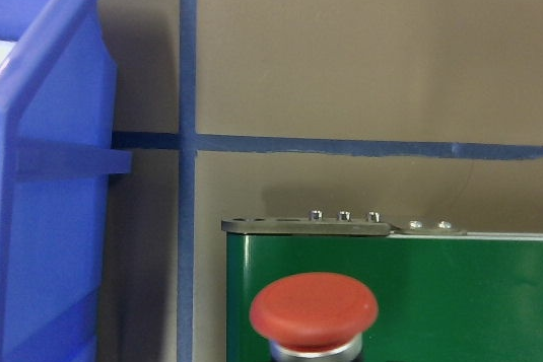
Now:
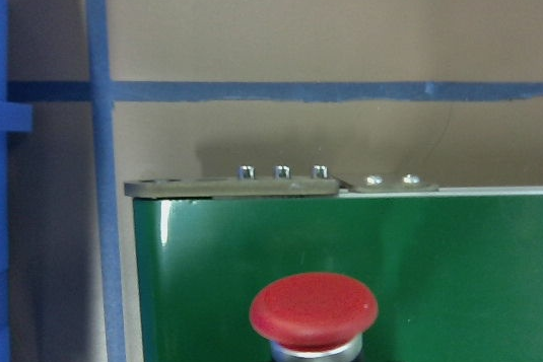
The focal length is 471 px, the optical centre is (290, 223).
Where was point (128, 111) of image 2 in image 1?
[208, 158]
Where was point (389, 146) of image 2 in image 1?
[420, 194]
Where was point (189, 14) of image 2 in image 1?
[262, 84]
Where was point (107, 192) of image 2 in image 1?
[186, 224]
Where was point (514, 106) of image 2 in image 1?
[524, 165]
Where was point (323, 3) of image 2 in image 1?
[370, 78]
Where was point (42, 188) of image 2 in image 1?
[132, 219]
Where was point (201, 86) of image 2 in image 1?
[269, 141]
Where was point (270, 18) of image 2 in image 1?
[327, 89]
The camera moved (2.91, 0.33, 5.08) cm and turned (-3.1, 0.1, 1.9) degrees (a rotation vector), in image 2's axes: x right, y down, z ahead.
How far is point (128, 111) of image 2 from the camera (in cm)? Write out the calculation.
Match in image 1: (208, 158)
Lens distortion: small
With the camera's turn undone = (208, 158) rotated by (3.1, -0.1, -1.9) degrees = (204, 135)
Disparity in x = 204 - 128 = 76 px
Pixels from centre = 204 - 290 = -86 px
Depth = (focal length * move right - pixels from centre * move ahead) / disparity = (471 * 2.91 - (-86) * 5.08) / 76 = (1370.61 - (-436.88)) / 76 = 1807.49 / 76 = 23.8 cm
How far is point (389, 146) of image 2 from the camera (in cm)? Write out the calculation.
Match in image 1: (420, 194)
Lens distortion: small
With the camera's turn undone = (420, 194) rotated by (3.1, -0.1, -1.9) degrees = (418, 164)
Disparity in x = 418 - 389 = 29 px
Pixels from centre = 418 - 290 = 128 px
Depth = (focal length * move right - pixels from centre * move ahead) / disparity = (471 * 2.91 - 128 * 5.08) / 29 = (1370.61 - 650.24) / 29 = 720.37 / 29 = 24.8 cm
